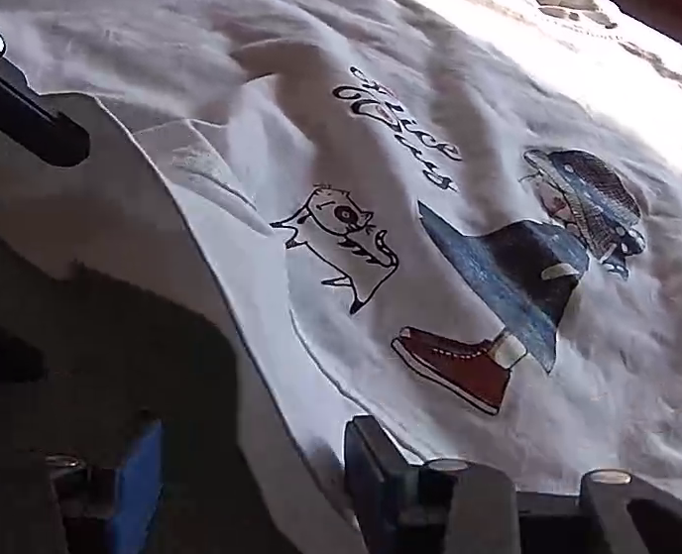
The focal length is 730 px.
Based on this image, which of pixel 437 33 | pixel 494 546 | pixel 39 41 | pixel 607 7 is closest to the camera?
pixel 494 546

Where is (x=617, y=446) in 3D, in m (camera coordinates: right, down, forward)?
(0.096, 0.058, 0.238)

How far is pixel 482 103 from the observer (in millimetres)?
358

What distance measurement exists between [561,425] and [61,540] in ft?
0.64

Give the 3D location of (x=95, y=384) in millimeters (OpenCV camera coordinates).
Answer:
(-69, 31, 199)

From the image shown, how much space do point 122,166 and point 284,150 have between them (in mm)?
95

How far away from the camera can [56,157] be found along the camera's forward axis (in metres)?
0.22

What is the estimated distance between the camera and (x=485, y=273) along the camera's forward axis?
10.61 inches

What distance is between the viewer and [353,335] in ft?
0.77

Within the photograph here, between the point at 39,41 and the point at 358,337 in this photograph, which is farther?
the point at 39,41

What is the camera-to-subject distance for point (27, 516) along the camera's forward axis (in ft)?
0.25

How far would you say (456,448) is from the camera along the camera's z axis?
0.22 meters

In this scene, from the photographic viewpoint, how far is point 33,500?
80mm

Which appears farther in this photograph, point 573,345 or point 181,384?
point 573,345

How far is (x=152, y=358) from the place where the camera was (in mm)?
211

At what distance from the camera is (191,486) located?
0.616 feet

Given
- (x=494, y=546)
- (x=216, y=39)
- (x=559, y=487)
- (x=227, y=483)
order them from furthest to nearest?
1. (x=216, y=39)
2. (x=559, y=487)
3. (x=227, y=483)
4. (x=494, y=546)

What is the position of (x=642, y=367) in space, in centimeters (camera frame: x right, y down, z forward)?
(11.8, 3.5, 26.9)

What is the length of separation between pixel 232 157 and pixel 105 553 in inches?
7.63

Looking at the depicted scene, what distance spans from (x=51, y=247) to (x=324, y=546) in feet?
0.42

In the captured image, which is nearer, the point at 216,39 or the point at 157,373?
the point at 157,373

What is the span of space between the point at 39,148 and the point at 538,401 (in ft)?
0.59

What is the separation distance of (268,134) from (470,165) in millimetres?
92
